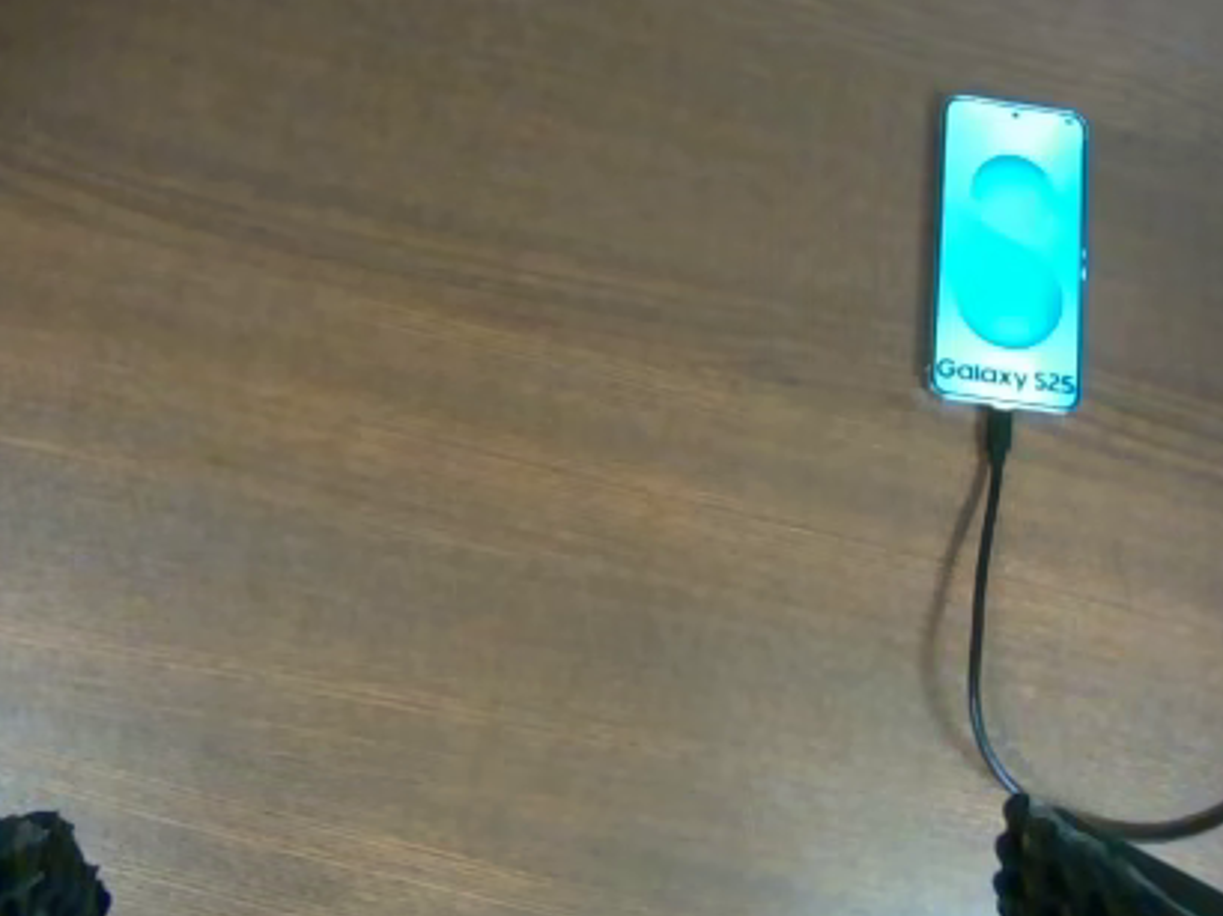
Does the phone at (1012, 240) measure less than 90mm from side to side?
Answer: Yep
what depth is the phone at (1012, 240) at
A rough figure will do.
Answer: Maybe 443mm.
